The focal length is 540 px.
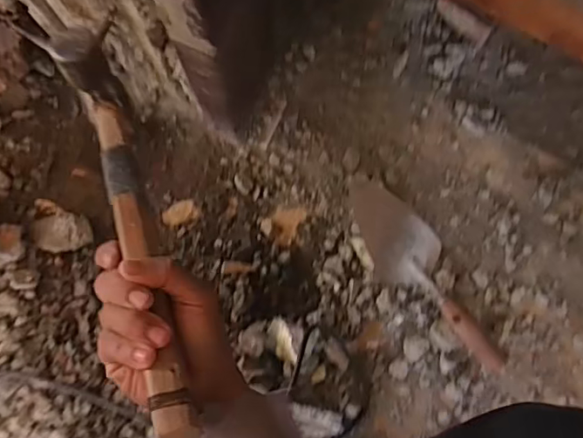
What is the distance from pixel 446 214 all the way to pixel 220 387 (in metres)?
0.48

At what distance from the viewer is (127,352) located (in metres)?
0.32

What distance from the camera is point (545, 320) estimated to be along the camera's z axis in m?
0.72

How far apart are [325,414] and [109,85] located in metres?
0.46

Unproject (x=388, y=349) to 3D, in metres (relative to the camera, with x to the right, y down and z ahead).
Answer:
(0.133, 0.180, 0.706)

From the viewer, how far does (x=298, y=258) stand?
0.72m

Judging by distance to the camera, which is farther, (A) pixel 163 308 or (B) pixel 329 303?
(B) pixel 329 303

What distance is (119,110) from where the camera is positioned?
1.472 feet

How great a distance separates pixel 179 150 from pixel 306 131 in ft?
0.57

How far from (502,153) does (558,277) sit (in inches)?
7.39

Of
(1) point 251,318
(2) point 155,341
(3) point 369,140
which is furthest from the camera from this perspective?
(3) point 369,140

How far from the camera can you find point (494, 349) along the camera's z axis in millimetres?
692

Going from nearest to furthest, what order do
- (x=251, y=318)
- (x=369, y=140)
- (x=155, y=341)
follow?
(x=155, y=341) < (x=251, y=318) < (x=369, y=140)

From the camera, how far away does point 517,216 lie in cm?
73.9

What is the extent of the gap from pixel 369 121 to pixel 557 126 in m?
0.26

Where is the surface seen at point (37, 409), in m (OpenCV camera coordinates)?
(-0.316, 0.240, 0.652)

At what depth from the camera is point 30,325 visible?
66.7cm

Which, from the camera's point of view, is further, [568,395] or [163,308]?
[568,395]

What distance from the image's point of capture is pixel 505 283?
0.72m

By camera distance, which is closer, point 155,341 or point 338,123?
point 155,341

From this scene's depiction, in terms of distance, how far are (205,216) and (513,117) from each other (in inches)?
17.90

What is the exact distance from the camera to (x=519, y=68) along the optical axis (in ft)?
2.54

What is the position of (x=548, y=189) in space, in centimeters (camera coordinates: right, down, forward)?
(35.6, -3.5, 74.2)
